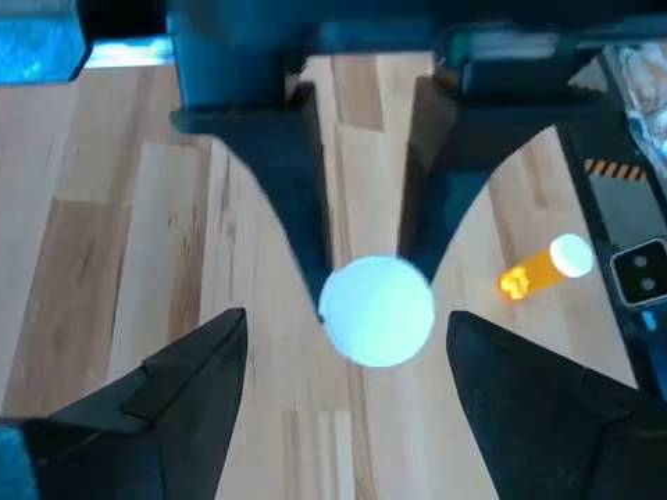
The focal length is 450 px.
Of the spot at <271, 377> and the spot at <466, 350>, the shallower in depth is the spot at <466, 350>.
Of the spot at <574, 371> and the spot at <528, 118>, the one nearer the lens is the spot at <574, 371>.
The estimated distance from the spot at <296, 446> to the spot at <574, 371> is 8 in.
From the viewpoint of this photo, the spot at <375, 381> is 11 in away.
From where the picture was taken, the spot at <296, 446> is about 10 in away.
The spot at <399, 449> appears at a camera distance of 11 in.
